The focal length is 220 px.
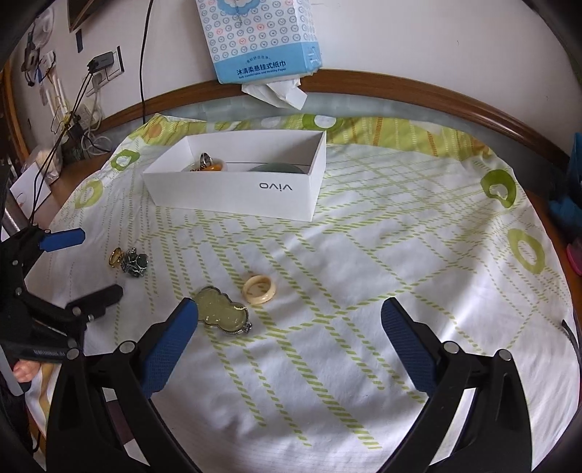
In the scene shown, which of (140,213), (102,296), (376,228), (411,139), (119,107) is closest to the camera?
(102,296)

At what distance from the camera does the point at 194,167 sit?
0.882 ft

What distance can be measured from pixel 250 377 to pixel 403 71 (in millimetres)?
422

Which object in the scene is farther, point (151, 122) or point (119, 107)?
point (119, 107)

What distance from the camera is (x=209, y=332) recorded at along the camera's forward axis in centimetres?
12.6

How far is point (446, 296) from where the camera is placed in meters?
0.121

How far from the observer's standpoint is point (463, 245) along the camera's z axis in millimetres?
151

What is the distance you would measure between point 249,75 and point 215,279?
288 mm

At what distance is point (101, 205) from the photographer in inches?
9.85

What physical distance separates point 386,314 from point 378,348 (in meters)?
0.031

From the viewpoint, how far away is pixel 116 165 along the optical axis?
30.7 cm

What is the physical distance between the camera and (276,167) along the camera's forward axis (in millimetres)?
239

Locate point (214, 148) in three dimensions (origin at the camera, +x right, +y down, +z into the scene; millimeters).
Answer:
(-96, -115, 260)

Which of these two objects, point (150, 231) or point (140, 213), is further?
point (140, 213)

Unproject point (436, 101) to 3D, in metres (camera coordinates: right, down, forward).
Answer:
(0.221, -0.205, 0.235)

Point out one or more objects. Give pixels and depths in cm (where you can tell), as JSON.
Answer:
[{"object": "blue tissue pack", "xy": [260, 37]}, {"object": "white box", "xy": [233, 191], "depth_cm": 18.3}, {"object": "pale gourd pendant", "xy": [221, 309], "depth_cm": 13.7}, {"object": "gold ring", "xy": [115, 257]}, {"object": "cream ring", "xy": [258, 289]}, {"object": "green bangle", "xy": [279, 167]}]

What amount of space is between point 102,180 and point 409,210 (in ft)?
1.485

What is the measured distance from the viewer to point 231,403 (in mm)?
95
